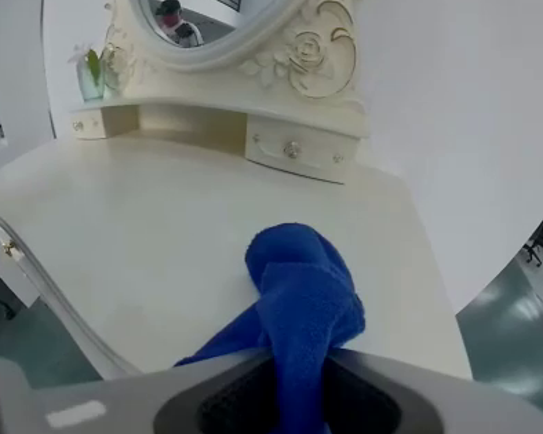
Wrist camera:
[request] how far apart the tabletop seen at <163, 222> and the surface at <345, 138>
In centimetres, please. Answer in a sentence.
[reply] The tabletop seen at <163, 222> and the surface at <345, 138> are 24.9 centimeters apart.
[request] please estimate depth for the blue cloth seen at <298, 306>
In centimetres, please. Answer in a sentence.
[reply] In camera coordinates, the blue cloth seen at <298, 306> has a depth of 8.9 centimeters.
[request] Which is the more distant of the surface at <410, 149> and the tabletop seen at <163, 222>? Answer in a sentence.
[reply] From the camera's viewpoint, the farther of the surface at <410, 149> and the tabletop seen at <163, 222> is the surface at <410, 149>.
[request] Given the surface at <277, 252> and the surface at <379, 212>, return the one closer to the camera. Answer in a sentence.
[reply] Between the surface at <277, 252> and the surface at <379, 212>, the lens is nearest to the surface at <277, 252>.
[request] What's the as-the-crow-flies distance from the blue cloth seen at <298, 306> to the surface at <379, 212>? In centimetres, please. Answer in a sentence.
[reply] A string stretched from the blue cloth seen at <298, 306> to the surface at <379, 212> would measure 23.0 centimeters.
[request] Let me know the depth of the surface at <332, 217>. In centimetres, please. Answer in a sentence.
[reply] From the lens, the surface at <332, 217> is about 24.8 centimeters away.
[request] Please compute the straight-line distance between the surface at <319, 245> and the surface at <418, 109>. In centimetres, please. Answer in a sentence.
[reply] Taking depth into account, the surface at <319, 245> and the surface at <418, 109> are 34.9 centimeters apart.
